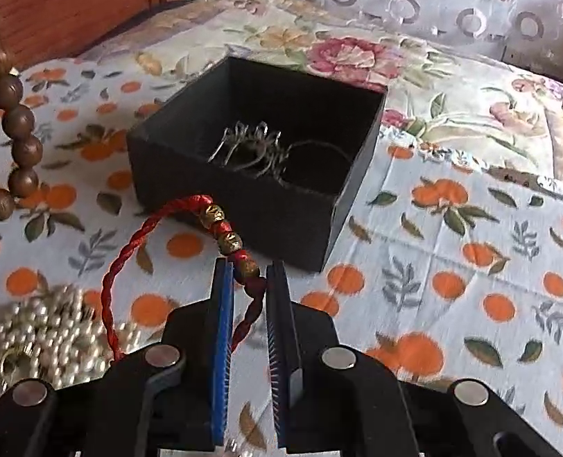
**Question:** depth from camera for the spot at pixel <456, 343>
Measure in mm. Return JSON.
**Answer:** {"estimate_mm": 212}

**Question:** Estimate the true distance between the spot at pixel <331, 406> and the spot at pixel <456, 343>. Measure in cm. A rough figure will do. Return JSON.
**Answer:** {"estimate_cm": 16}

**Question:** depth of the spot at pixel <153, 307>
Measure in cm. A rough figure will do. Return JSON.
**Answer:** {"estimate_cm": 22}

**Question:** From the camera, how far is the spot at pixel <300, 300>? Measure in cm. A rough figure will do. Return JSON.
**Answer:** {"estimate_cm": 23}

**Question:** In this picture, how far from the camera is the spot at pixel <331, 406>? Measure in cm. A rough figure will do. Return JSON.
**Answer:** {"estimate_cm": 8}

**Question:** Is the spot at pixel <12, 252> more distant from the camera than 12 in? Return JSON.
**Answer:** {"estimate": false}

